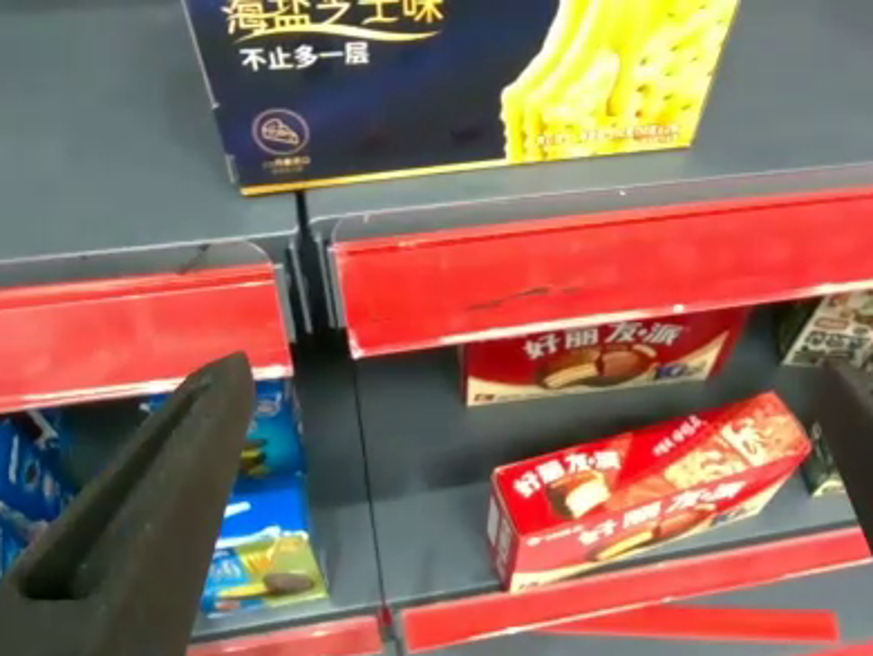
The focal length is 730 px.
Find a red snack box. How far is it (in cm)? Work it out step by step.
Position in the image: (621, 493)
Edge pixels: (489, 534), (808, 445)
Size in pixels = √((808 - 489)² + (534 - 445)²) = 331 px
Physical size ≈ 24.8 cm
Distance from the camera = focal length × physical size / size in pixels = 730 × 24.8 / 331 = 54.7 cm
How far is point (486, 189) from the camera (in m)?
0.245
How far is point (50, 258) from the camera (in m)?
0.245
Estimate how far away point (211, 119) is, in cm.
28.1
